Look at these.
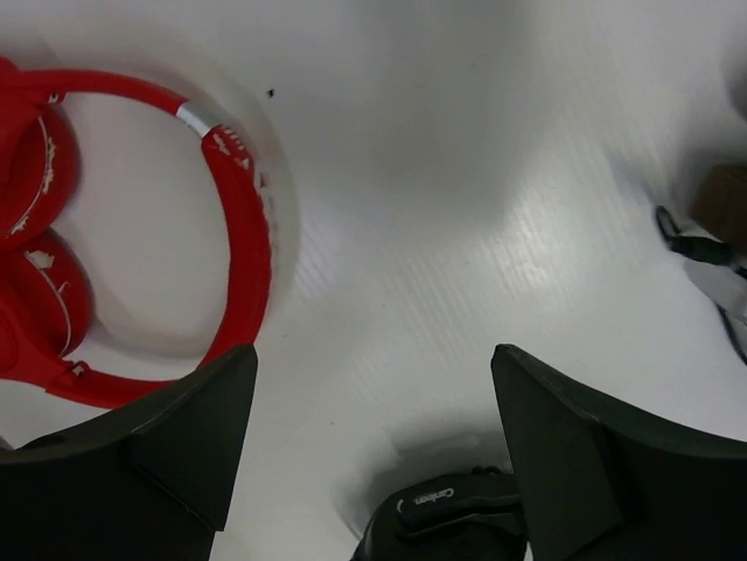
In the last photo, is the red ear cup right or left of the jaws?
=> left
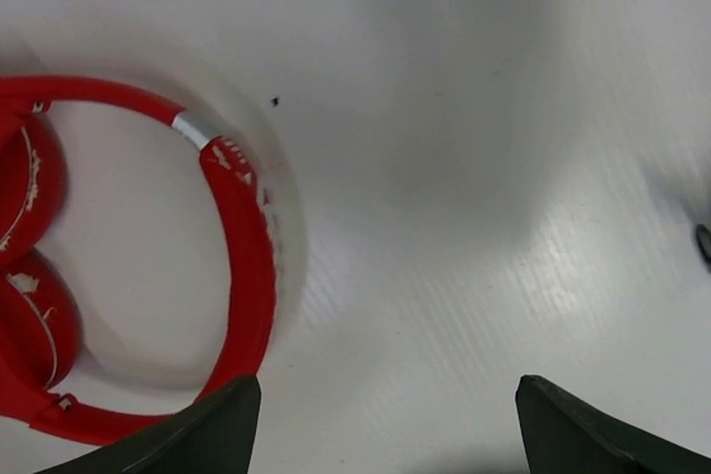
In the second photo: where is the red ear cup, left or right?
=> left
